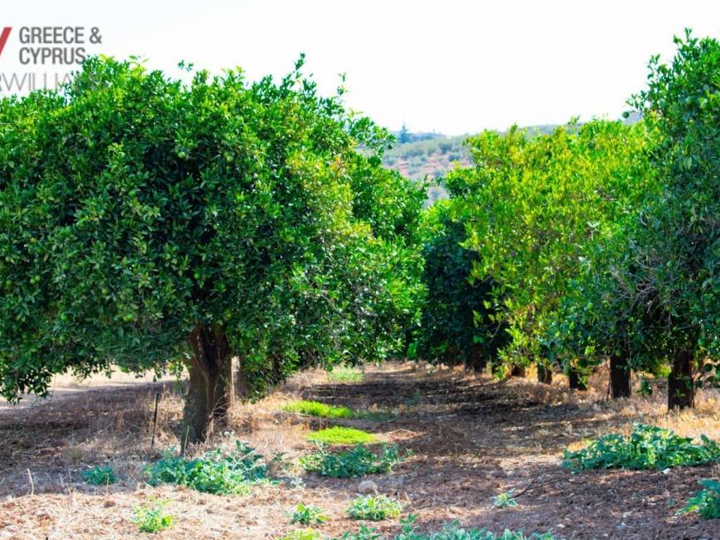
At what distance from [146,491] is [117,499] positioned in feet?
1.62

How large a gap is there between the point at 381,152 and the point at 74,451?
8356 millimetres

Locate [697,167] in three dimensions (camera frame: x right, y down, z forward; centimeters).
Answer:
(329, -99, 842)

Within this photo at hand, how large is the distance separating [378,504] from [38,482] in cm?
440

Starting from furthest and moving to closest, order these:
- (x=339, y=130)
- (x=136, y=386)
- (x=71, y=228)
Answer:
(x=136, y=386)
(x=339, y=130)
(x=71, y=228)

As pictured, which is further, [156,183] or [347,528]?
[156,183]

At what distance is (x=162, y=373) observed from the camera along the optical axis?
11731 mm

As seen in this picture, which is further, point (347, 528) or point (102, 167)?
point (102, 167)

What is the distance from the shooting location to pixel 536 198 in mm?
15985

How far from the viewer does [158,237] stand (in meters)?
11.1

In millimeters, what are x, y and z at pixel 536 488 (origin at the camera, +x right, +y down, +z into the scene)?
(2065, 2561, 10107)

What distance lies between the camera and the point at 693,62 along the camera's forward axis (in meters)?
9.01

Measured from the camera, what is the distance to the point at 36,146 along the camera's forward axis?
37.1 feet

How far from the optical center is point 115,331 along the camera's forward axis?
10988mm

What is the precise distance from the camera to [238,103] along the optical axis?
1176 cm

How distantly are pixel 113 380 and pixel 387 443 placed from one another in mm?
16972

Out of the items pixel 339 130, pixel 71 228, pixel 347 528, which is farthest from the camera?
pixel 339 130

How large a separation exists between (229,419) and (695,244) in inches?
334

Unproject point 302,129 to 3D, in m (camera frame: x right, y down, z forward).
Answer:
(-0.83, -2.03, 12.46)

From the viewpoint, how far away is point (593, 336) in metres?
9.79

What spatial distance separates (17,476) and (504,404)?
41.1 feet

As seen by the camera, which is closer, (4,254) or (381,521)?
(381,521)

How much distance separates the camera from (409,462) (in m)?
12.6
